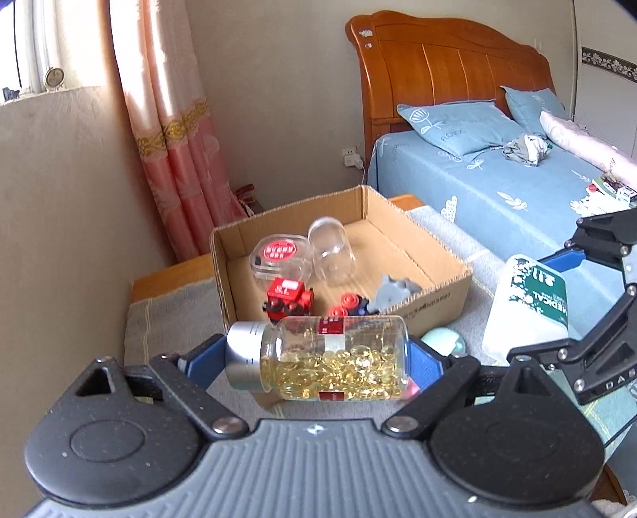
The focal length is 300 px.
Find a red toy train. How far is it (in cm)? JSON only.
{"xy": [288, 297], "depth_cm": 32.3}
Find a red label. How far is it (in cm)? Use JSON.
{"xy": [277, 250], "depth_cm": 37.8}
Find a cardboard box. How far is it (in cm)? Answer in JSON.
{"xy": [388, 243], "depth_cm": 43.2}
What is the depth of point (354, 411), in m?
0.262
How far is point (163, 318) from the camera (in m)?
0.376
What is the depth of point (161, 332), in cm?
35.5
